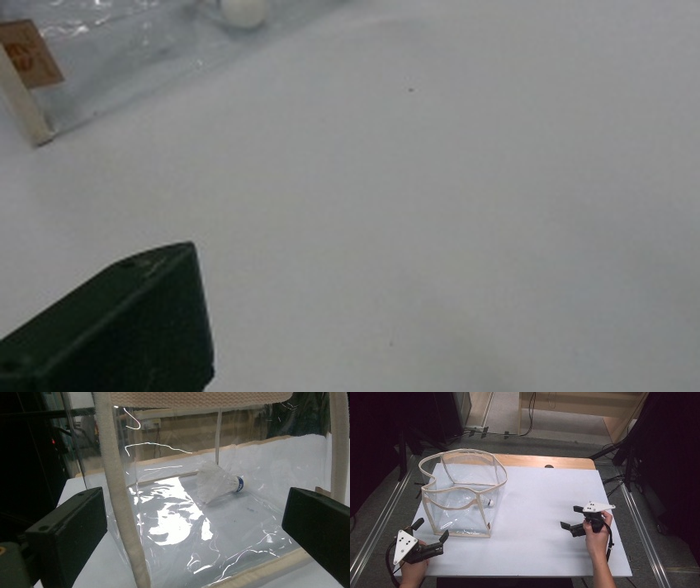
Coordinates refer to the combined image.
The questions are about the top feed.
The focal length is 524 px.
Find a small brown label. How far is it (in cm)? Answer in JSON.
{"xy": [27, 56], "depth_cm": 25.6}
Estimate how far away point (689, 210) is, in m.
0.199
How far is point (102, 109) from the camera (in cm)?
29.3
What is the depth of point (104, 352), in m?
0.064
